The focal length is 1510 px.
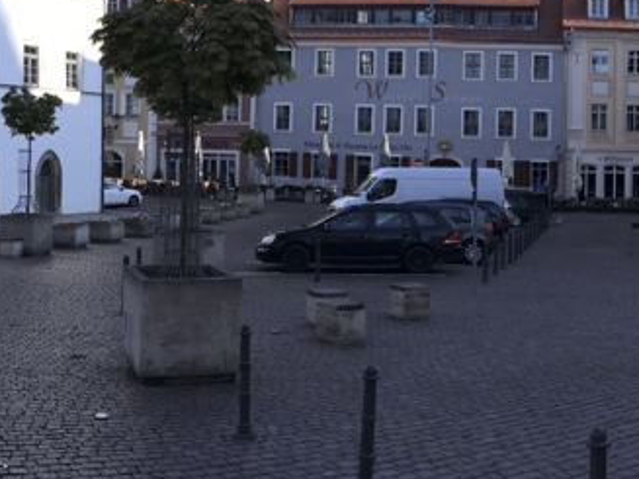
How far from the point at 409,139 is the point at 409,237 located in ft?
134

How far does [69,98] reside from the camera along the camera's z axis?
1550 inches

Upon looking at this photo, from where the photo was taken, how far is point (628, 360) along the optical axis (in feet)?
46.1

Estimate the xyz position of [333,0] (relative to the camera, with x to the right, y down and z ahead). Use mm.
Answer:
(92, -9751, 63441)

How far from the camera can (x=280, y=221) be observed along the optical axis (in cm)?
4159

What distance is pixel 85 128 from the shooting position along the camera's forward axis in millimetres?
39891

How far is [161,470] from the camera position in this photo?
8751 mm

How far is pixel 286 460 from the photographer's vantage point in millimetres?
9158

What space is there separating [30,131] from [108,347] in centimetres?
1843

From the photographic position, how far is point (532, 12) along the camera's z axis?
6323 cm

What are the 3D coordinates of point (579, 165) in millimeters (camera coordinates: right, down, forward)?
(9248, -2974, 62957)

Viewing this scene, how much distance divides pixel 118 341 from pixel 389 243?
9.68 meters

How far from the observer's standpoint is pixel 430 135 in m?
62.7

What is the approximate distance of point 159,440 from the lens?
9507mm

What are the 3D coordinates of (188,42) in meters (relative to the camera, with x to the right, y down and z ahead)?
(-1.17, -1.67, 12.87)
